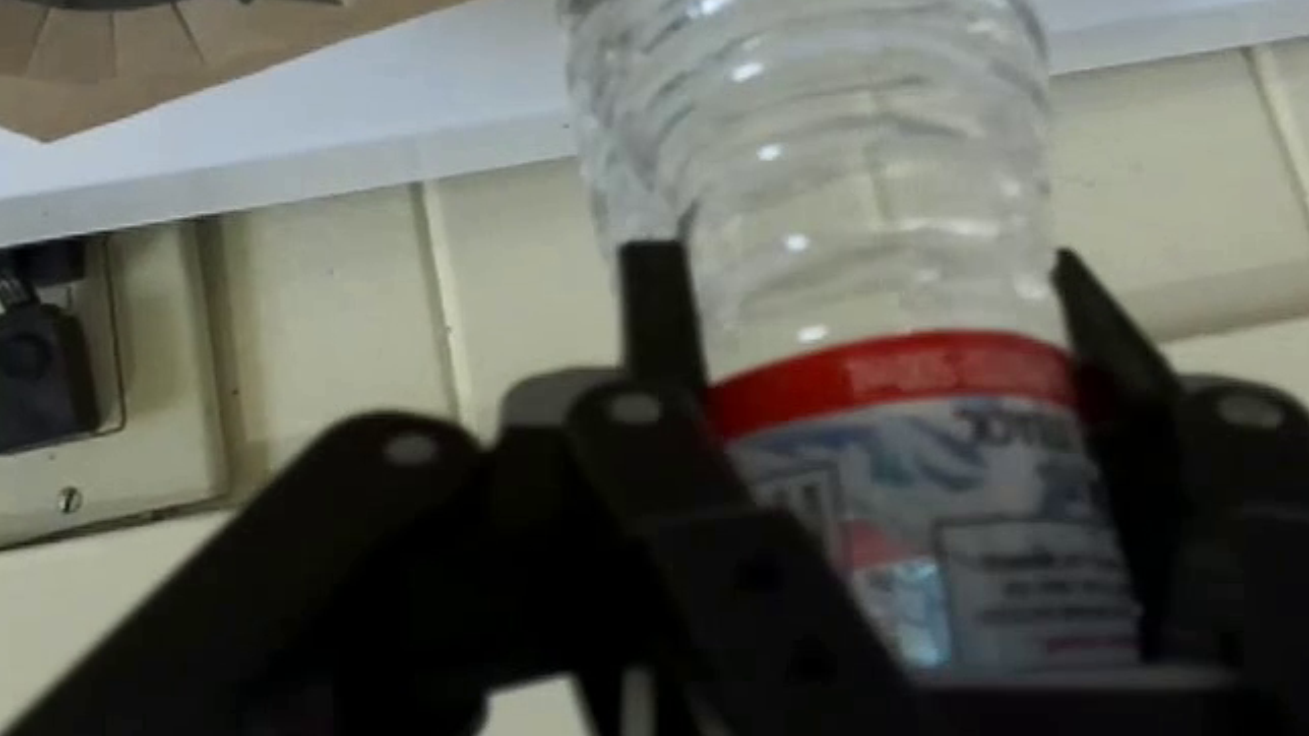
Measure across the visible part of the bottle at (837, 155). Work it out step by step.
True size ≈ 5.1 cm
Edges: (592, 194), (1048, 123)
Size in the image = sqrt((1048 - 592)^2 + (194 - 123)^2) = 461 px
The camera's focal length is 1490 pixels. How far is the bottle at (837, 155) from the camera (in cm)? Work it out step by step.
Depth = focal length * true size / size in the image = 1490 * 5.1 / 461 = 16.5 cm
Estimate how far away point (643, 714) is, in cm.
10.6
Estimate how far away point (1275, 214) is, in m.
0.422
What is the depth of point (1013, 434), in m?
0.134
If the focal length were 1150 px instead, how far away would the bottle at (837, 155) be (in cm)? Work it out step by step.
Depth = focal length * true size / size in the image = 1150 * 5.1 / 461 = 12.7 cm
